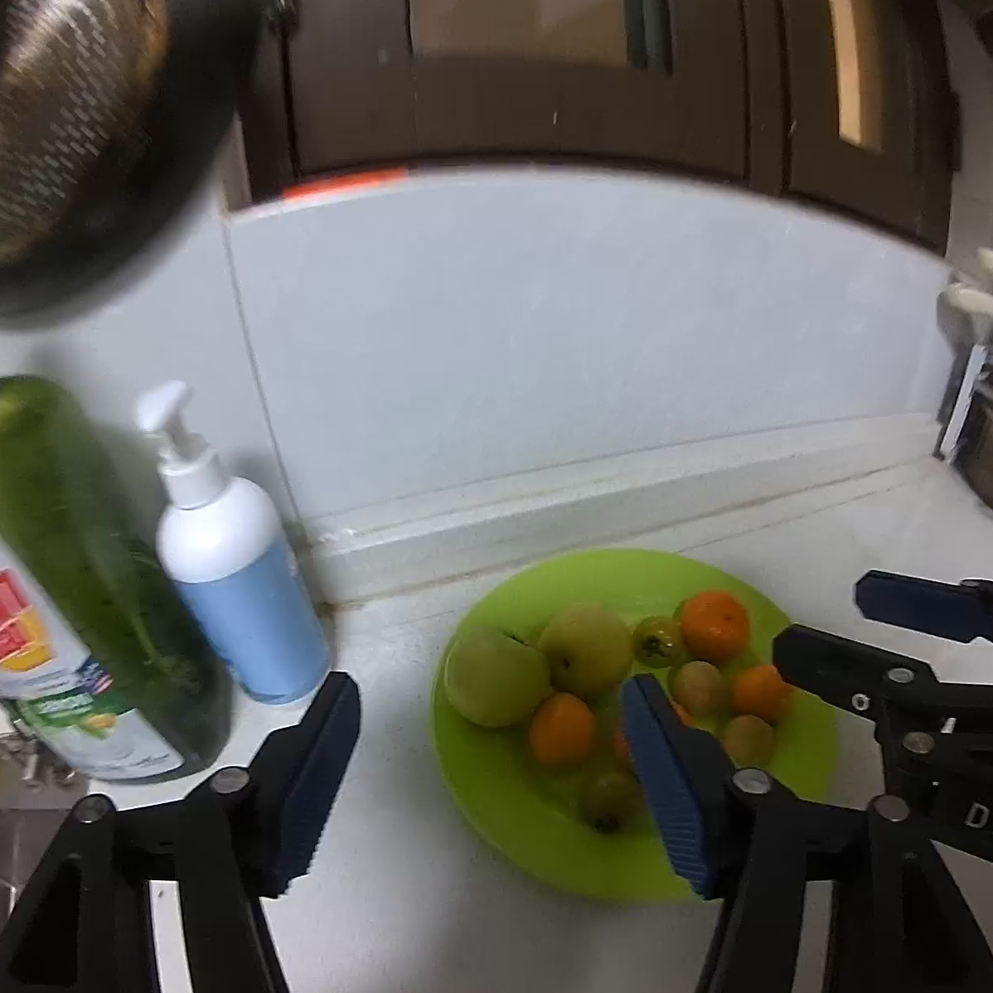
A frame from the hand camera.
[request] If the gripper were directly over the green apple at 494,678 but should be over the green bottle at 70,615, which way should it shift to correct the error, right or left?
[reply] left
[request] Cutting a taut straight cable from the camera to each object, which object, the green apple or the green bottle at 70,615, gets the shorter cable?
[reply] the green bottle
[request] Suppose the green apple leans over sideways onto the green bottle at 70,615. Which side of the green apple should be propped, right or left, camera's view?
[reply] left
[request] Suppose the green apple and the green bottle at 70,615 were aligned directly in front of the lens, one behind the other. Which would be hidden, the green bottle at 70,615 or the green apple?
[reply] the green apple
